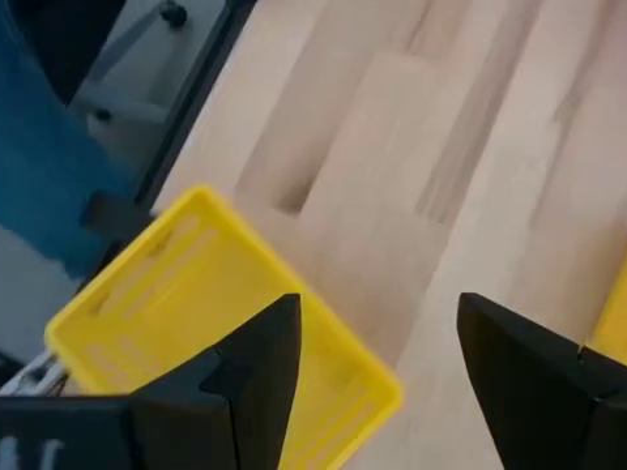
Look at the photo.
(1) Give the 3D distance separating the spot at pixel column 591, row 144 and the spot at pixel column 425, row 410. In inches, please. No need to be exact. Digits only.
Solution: 8
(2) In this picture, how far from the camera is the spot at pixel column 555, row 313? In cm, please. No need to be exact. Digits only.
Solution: 25
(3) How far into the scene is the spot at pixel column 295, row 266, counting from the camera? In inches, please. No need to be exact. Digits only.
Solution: 11
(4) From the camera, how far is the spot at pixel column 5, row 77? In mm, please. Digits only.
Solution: 505
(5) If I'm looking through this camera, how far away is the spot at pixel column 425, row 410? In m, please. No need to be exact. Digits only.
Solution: 0.25
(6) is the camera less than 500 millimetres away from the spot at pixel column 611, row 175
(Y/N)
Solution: Y.
